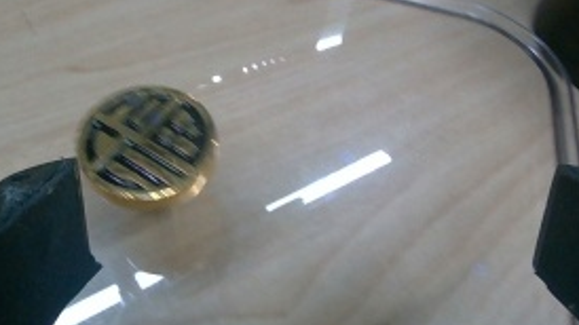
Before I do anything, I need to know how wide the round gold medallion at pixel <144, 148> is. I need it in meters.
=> 0.032 meters
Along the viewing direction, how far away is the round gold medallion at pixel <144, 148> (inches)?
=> 4.2 inches
